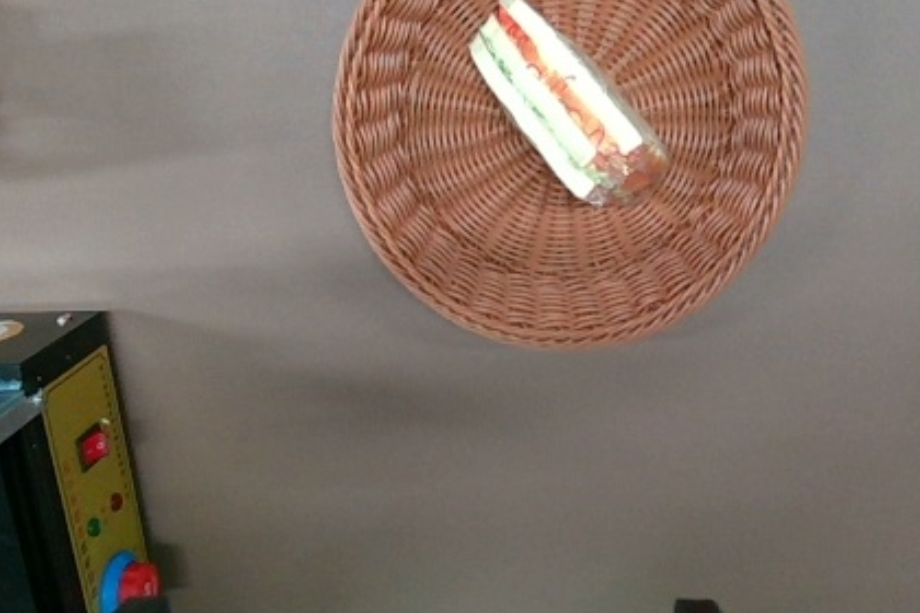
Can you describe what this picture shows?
A wrapped sandwich lies in a round woven basket on a grey surface, with part of a black machine with a yellow control panel at the lower left.

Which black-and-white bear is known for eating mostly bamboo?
The giant panda eats mostly bamboo.

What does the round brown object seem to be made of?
Woven wicker or rattan

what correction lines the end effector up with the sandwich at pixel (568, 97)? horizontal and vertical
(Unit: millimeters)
Lining up the fingers on the sandwich at pixel (568, 97) means moving them 57 mm to the right and 135 mm up.

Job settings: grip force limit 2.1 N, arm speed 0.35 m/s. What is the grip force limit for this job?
The grip force limit is 2.1 N.

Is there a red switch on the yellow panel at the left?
Yes, there is a red switch on the yellow panel.

